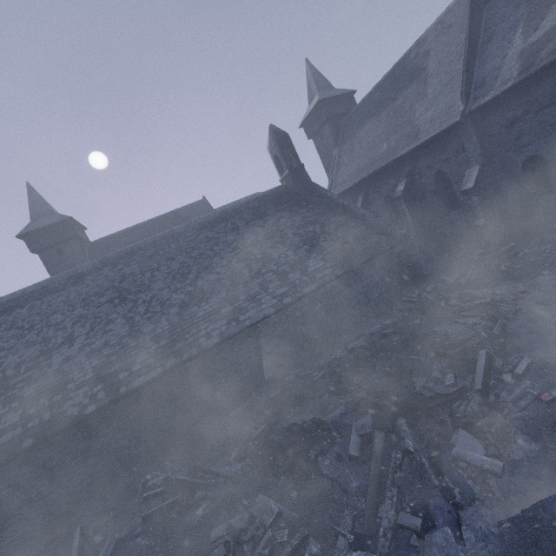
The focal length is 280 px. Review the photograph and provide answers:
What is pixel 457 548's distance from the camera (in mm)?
4328

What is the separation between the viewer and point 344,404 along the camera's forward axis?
26.0ft

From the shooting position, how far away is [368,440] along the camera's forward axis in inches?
256

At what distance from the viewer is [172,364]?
36.0 ft

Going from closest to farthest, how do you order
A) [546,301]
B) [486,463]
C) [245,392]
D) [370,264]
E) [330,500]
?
[486,463] → [330,500] → [546,301] → [245,392] → [370,264]

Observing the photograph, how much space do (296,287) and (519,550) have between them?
10.1m

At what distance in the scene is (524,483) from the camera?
4.70 m

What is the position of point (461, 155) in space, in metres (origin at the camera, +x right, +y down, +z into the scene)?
(9.57, -6.40, 14.48)

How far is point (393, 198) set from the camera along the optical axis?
19.5 m

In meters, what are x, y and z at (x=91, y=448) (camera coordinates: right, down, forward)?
(-6.77, 6.20, 10.09)

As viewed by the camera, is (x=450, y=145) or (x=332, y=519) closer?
(x=332, y=519)

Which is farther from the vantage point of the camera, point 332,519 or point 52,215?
point 52,215

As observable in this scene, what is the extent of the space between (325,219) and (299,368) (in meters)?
8.98

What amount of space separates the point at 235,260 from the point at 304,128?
807 inches

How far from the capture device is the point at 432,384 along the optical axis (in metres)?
7.32

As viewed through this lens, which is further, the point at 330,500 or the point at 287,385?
the point at 287,385

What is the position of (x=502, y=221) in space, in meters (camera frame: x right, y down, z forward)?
(11.35, -2.83, 14.05)

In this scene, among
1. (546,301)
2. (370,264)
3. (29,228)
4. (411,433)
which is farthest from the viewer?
(29,228)

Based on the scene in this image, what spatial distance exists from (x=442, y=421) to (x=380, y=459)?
5.79 ft

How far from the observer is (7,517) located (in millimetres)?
9258

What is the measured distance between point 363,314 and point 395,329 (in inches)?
146

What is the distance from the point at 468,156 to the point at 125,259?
19302 mm

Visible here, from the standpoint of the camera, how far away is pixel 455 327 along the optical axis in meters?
9.67
